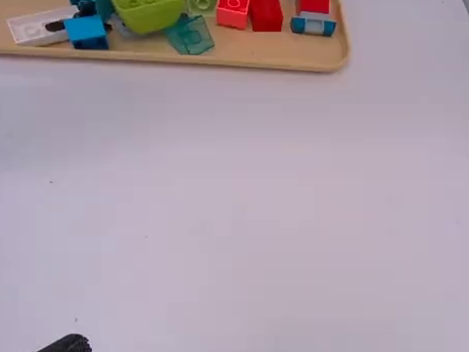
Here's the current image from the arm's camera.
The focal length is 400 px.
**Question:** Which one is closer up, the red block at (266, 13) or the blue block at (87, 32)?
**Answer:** blue block

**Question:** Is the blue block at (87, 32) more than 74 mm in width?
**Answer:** No

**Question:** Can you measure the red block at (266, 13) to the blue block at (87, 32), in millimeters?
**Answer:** 178

